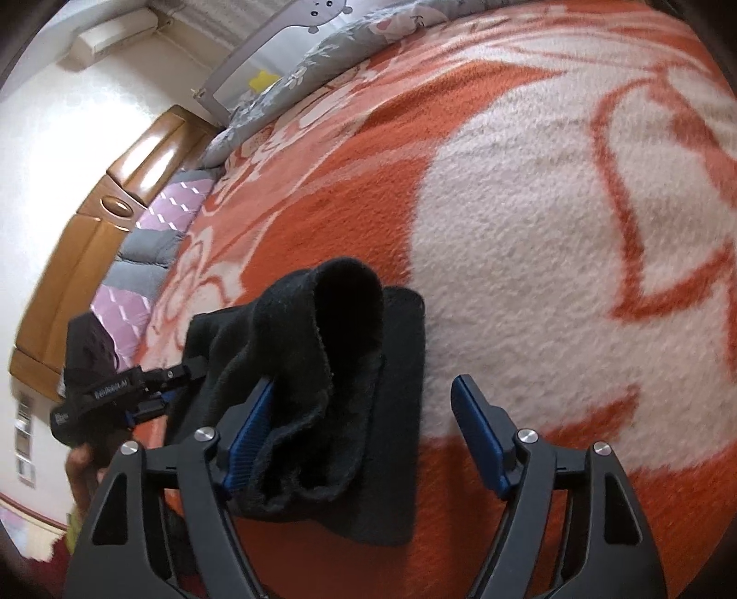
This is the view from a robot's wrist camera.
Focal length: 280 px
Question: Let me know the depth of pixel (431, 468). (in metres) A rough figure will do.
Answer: ~0.11 metres

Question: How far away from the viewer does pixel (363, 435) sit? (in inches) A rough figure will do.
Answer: ~5 inches

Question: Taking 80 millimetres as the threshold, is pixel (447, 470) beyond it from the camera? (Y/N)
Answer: Y

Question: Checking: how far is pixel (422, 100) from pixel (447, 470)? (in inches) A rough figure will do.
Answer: ~15 inches

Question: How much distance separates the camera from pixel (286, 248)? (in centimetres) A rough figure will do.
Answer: ~31 centimetres

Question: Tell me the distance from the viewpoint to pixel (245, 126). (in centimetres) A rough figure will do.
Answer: ~89 centimetres

